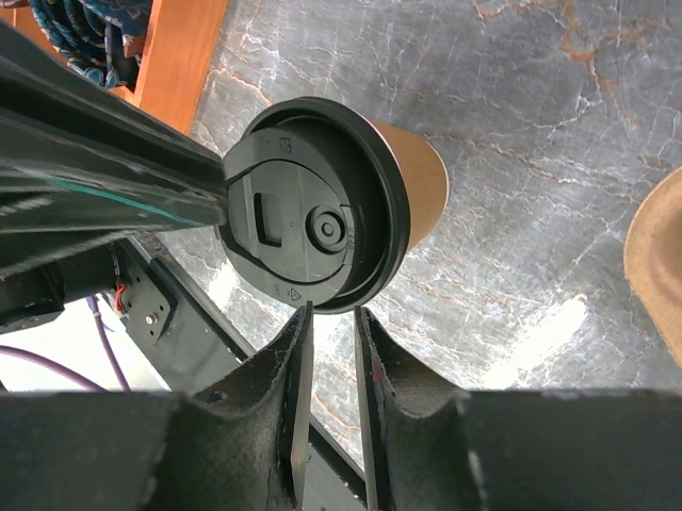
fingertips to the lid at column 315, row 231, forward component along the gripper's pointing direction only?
26 mm

